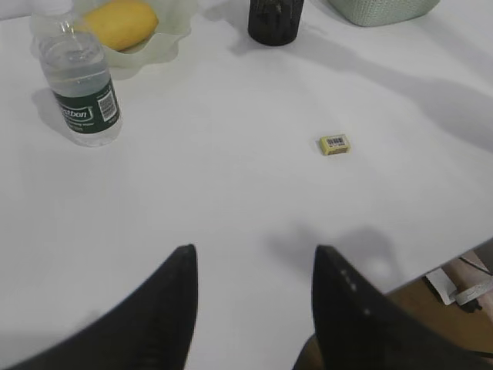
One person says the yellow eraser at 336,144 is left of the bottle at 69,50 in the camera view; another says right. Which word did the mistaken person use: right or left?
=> left
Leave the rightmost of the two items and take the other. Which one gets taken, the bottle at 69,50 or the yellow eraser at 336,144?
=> the bottle
